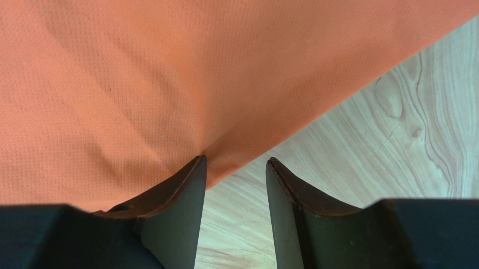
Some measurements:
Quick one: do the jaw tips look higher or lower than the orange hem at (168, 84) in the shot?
Lower.
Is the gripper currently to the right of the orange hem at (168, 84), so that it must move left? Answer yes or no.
Yes.
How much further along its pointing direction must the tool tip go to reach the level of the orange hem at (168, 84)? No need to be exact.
14 mm.
